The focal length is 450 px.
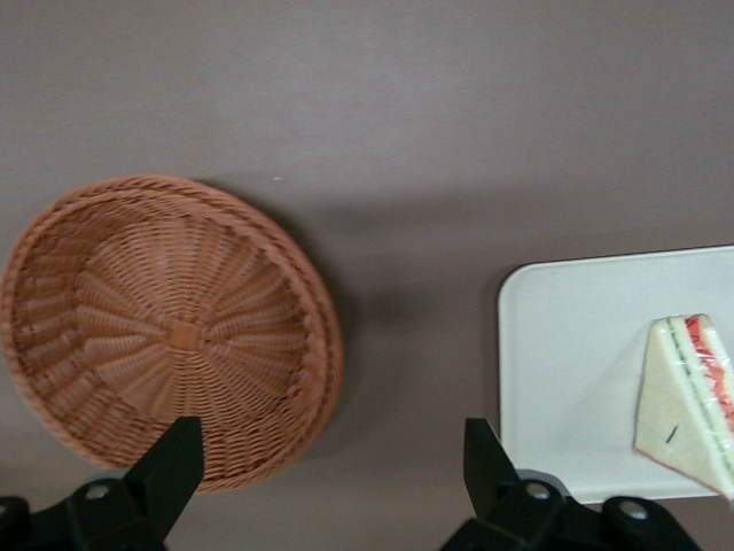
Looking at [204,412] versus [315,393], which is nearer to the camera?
[315,393]

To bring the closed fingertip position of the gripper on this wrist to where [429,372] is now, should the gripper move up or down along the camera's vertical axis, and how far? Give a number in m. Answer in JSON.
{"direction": "down", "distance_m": 0.037}

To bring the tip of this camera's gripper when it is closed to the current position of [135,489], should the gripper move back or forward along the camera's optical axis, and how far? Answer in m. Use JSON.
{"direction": "back", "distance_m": 0.051}

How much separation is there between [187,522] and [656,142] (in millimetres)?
605

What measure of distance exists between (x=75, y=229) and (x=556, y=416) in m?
0.472

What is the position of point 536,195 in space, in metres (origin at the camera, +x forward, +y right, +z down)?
(0.383, 0.143, -0.074)

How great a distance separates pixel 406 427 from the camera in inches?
17.90

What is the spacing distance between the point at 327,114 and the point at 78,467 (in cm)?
45.7

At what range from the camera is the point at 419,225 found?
0.393m

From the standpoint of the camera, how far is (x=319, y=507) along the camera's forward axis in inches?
19.22

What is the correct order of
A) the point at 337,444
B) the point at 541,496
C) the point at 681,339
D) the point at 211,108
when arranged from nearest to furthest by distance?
the point at 541,496, the point at 211,108, the point at 681,339, the point at 337,444

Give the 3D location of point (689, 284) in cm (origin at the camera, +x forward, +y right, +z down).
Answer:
(40.1, 29.0, 0.2)

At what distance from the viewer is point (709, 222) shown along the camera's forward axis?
15.17 inches

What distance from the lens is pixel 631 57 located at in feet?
1.148

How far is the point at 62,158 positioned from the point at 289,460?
0.332 metres

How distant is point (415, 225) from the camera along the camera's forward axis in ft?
1.289

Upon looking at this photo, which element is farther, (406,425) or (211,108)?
(406,425)

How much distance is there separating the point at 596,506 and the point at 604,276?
0.828ft

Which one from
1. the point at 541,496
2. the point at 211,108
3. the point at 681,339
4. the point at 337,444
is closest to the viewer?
the point at 541,496

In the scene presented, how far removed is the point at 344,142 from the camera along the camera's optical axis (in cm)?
37.4

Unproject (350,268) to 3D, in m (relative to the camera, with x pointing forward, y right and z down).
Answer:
(0.406, -0.018, -0.012)

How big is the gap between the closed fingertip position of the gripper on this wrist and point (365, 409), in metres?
0.296

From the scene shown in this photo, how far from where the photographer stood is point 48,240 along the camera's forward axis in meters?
0.356

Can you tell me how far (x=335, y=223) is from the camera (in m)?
0.394

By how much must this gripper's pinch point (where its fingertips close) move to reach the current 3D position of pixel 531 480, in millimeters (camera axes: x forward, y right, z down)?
(-55, 52, -4)

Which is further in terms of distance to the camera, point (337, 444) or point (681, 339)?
point (337, 444)

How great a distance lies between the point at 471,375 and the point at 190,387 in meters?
0.276
